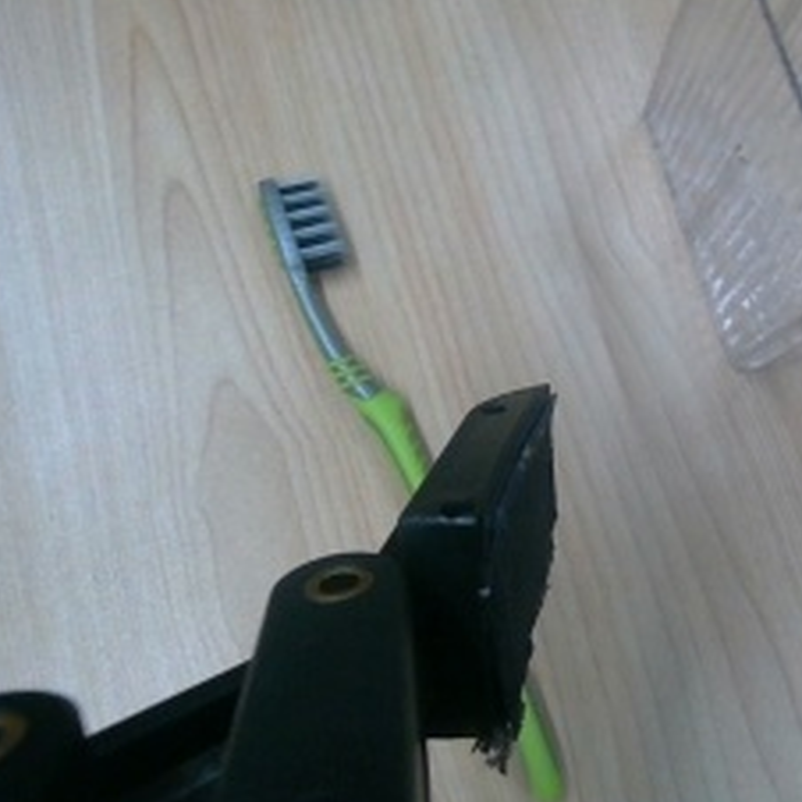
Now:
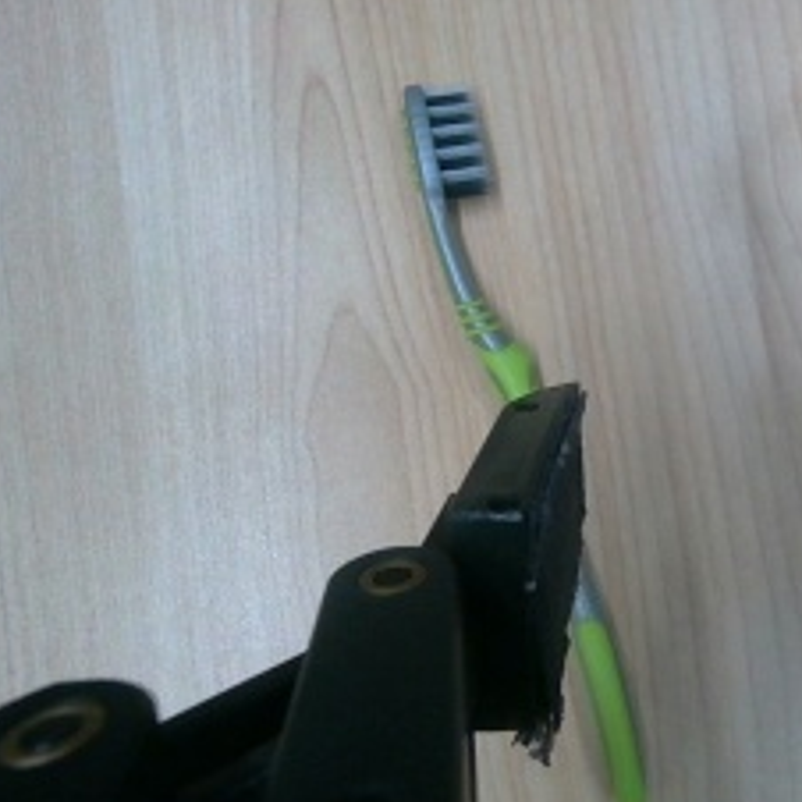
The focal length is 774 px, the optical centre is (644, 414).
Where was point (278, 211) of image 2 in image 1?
[150, 302]
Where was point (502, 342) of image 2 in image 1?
[374, 390]
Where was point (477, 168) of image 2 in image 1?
[333, 243]
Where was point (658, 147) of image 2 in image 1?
[495, 209]
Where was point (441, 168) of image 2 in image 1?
[300, 246]
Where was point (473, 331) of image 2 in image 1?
[346, 384]
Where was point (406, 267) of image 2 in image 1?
[278, 338]
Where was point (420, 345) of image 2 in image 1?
[299, 405]
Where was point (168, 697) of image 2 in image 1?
hidden
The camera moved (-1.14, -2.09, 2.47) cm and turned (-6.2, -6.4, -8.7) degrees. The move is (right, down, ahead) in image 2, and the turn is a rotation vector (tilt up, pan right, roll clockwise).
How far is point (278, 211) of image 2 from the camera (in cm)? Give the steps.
Match in image 1: (150, 302)
Lens distortion: small
Corrected for the turn = (150, 302) rotated by (6.2, 6.4, 8.7) degrees = (280, 159)
Shift in y = 159 - 211 = -52 px
Pixels from centre = 159 - 414 = -255 px
Depth = (focal length * move down - pixels from centre * move ahead) / shift = (774 * (-2.09) - (-255) * 2.47) / (-52) = (-1617.66 - (-629.85)) / (-52) = -987.81 / (-52) = 19.0 cm
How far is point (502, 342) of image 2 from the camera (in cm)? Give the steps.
Match in image 1: (374, 390)
Lens distortion: small
Corrected for the turn = (374, 390) rotated by (6.2, 6.4, 8.7) degrees = (478, 274)
Shift in y = 274 - 342 = -68 px
Pixels from centre = 274 - 414 = -140 px
Depth = (focal length * move down - pixels from centre * move ahead) / shift = (774 * (-2.09) - (-140) * 2.47) / (-68) = (-1617.66 - (-345.8)) / (-68) = -1271.86 / (-68) = 18.7 cm
